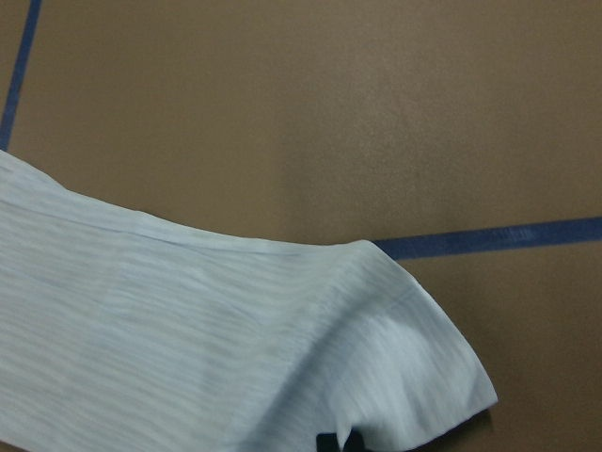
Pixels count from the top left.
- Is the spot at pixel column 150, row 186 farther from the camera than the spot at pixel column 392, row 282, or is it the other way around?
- the spot at pixel column 150, row 186
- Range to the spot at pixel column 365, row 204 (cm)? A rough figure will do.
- 20 centimeters
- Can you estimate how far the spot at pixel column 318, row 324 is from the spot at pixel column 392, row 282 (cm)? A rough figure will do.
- 4 centimeters
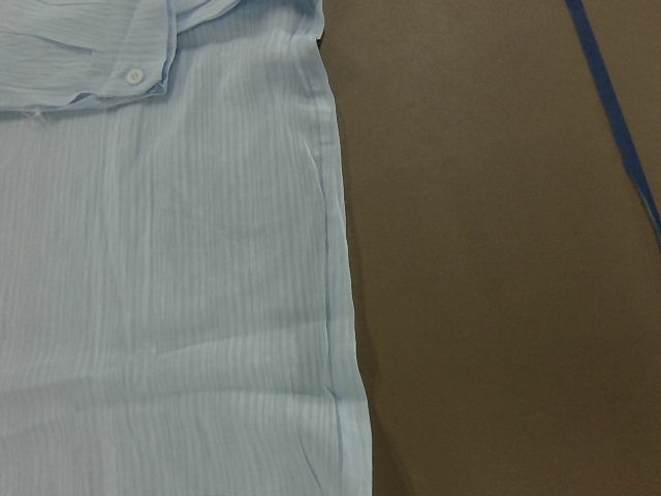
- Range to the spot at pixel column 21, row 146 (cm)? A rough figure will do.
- 35 centimeters
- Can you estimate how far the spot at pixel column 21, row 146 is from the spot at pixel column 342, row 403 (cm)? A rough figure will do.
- 30 centimeters
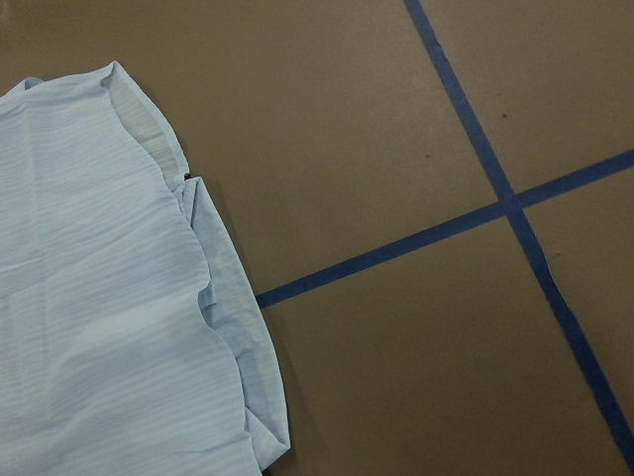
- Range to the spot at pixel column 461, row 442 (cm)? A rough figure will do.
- 26 centimeters
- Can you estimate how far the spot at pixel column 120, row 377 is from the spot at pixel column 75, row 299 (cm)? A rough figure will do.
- 8 centimeters
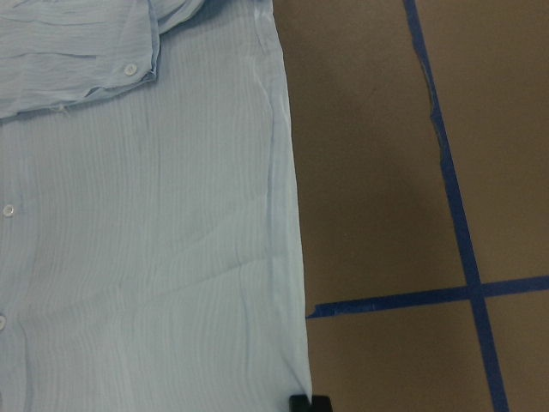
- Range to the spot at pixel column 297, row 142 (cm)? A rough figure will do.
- 34 centimeters
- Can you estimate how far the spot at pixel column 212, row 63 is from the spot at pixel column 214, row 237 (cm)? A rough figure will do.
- 16 centimeters
